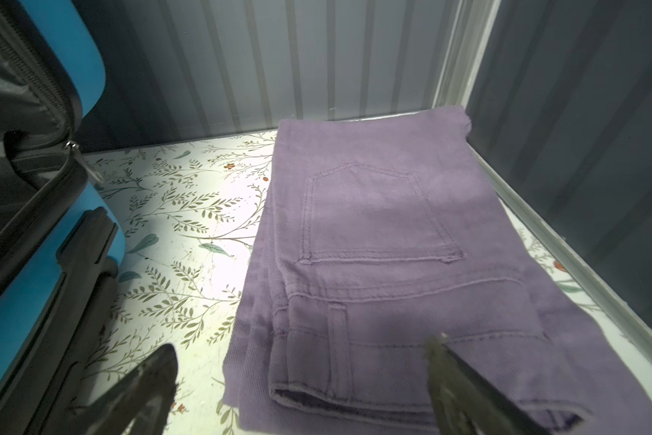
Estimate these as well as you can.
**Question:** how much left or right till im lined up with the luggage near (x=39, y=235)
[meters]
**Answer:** Close to 0.160 meters to the left.

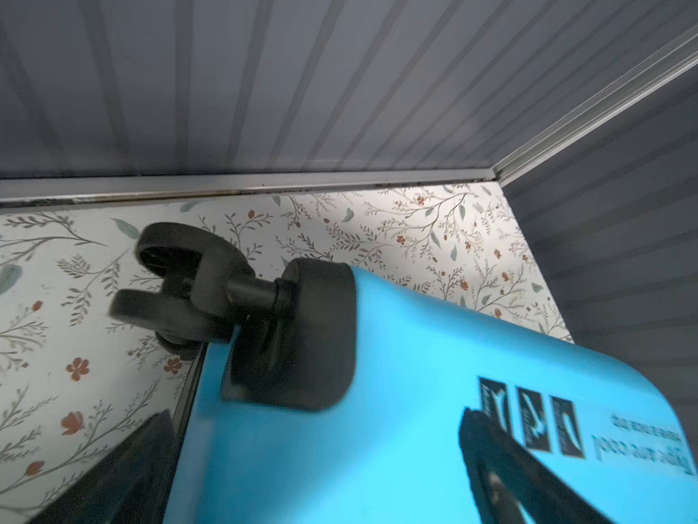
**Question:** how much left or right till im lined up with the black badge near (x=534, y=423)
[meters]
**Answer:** Close to 0.118 meters to the right.

